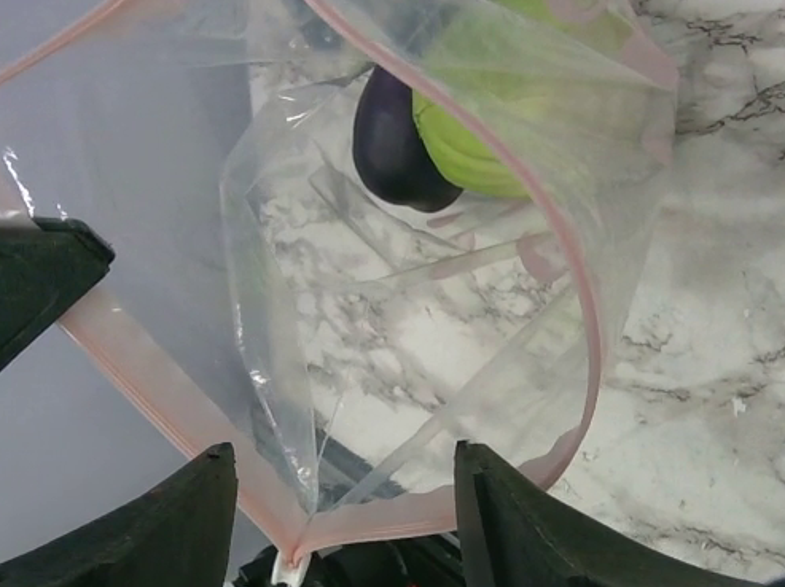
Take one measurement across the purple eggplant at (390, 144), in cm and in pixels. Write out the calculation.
True size ≈ 7.5 cm
Edges: (363, 90), (425, 212)
Size in the image = √((425 − 363)² + (212 − 90)²) = 137 px
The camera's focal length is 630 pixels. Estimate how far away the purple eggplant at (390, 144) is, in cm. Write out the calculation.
Distance = focal length × true size / size in the image = 630 × 7.5 / 137 = 34.5 cm
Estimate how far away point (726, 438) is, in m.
0.297
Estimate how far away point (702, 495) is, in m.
0.315
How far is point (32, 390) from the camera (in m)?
0.616
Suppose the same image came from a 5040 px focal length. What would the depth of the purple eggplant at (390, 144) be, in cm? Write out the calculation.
Distance = focal length × true size / size in the image = 5040 × 7.5 / 137 = 275.9 cm
